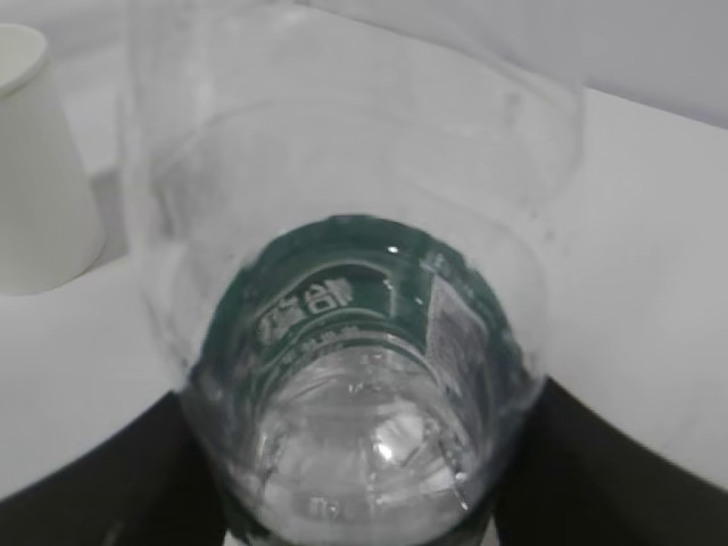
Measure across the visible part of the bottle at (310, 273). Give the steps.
Real size ≈ 17.3 cm
Opposite edges: (139, 273), (544, 273)
Size in the image = 544 - 139 = 405 px
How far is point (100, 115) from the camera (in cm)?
35.4
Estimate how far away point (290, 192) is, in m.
0.284
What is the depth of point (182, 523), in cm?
7.5
